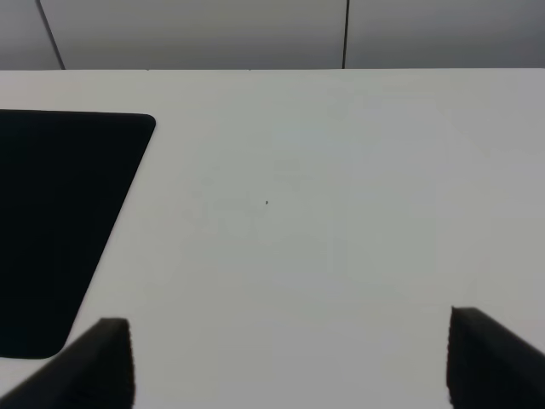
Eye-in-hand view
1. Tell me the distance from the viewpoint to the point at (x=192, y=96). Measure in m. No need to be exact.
approximately 0.60 meters
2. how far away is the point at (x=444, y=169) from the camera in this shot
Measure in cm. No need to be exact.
approximately 49 centimeters
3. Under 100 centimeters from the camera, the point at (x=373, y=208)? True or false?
true
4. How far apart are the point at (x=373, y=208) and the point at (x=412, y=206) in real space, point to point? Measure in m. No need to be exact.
approximately 0.03 meters
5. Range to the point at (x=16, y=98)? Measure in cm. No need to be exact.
approximately 62 centimeters
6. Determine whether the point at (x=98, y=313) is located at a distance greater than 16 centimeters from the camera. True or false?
true
